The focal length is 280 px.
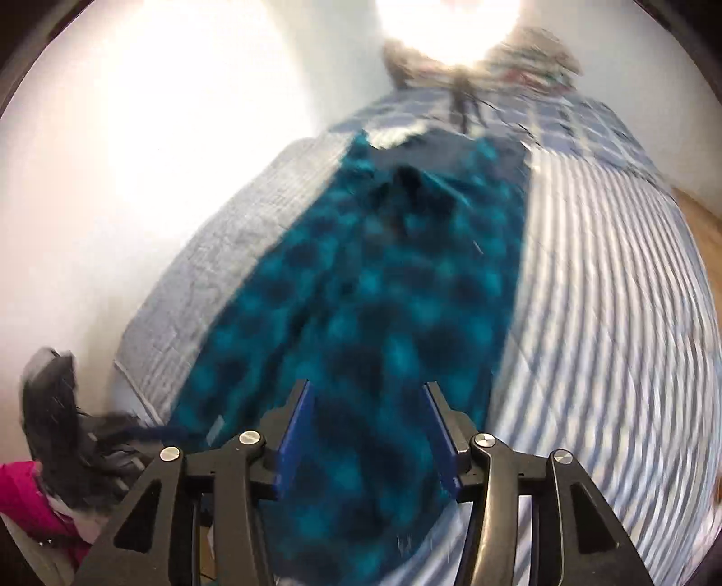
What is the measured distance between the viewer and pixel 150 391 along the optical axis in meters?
0.308

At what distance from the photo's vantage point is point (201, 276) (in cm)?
41.8

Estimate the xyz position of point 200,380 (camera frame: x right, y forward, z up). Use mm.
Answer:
(-175, 271, -74)

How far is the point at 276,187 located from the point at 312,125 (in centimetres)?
40.4

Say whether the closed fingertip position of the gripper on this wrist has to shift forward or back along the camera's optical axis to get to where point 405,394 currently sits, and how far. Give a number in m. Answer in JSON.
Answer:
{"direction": "forward", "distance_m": 0.081}

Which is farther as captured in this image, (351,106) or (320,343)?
(351,106)

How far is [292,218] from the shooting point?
0.436m

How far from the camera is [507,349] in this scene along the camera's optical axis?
0.220m

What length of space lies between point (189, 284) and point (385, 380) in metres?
0.381

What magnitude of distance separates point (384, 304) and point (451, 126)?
0.601m

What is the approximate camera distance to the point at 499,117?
59.5 cm

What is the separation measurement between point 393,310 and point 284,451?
0.638 feet

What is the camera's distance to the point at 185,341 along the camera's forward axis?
339 mm

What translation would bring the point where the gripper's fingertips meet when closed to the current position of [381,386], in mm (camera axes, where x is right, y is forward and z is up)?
(18, 89, -22)

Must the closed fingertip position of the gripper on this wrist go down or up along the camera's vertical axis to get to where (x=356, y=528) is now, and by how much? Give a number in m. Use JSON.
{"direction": "down", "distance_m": 0.118}

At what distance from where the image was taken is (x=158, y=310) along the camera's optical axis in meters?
0.406

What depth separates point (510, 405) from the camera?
0.637ft

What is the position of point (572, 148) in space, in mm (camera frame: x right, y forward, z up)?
(500, 423, 385)

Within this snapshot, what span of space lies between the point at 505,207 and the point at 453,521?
13.65 inches

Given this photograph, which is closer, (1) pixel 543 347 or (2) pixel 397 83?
(1) pixel 543 347

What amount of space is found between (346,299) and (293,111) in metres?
0.736

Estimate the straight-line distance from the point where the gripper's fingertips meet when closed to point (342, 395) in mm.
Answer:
99

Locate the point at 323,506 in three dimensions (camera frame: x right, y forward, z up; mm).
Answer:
(-26, 175, -146)

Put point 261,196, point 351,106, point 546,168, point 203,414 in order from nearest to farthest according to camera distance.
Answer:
point 203,414, point 546,168, point 261,196, point 351,106

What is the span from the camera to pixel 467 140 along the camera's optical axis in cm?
43.8

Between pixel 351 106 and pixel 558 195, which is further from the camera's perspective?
pixel 351 106

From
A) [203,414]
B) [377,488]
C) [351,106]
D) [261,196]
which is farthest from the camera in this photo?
[351,106]
